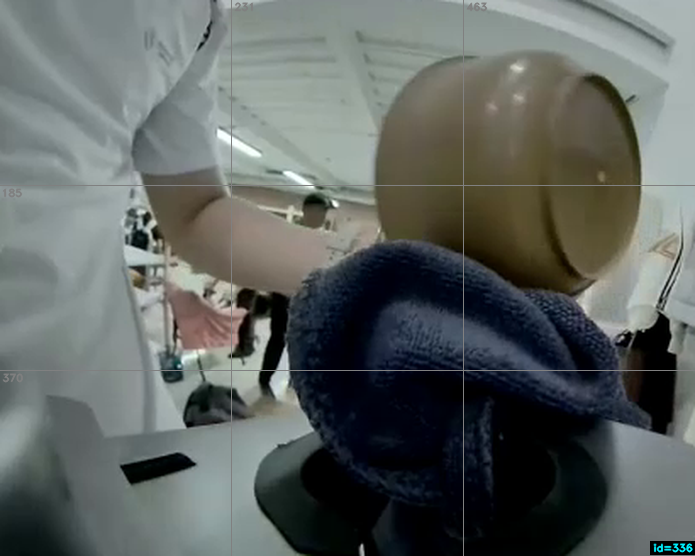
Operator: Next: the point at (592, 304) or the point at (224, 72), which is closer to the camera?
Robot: the point at (592, 304)
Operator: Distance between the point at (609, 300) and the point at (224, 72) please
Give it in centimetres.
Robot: 359.0cm
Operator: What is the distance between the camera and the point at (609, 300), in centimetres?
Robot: 70.2cm
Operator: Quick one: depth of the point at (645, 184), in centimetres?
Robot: 65.0cm
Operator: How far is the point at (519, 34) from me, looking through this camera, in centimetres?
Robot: 76.1cm
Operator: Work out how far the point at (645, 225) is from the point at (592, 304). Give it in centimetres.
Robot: 45.1cm
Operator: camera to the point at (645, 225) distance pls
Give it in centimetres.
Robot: 60.2cm
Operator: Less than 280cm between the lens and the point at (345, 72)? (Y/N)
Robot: Y
